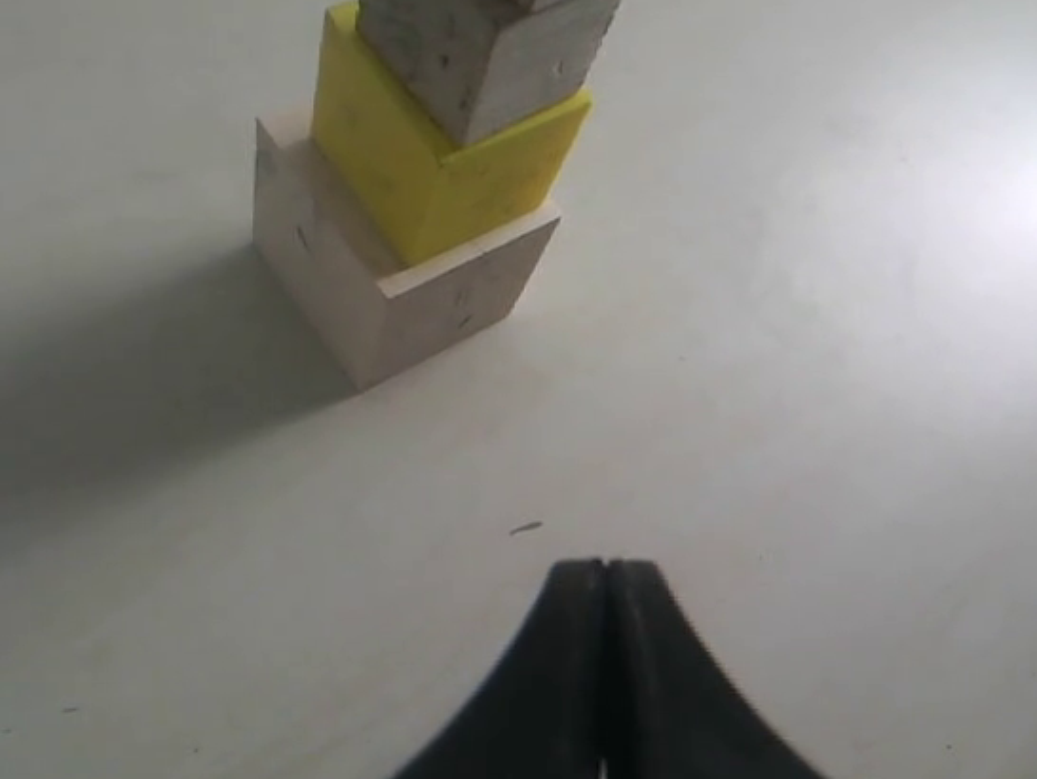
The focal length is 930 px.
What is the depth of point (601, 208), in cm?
46.1
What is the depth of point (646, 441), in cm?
41.3
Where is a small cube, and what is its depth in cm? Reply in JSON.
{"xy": [483, 61], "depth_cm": 24.4}
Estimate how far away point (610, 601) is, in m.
0.10
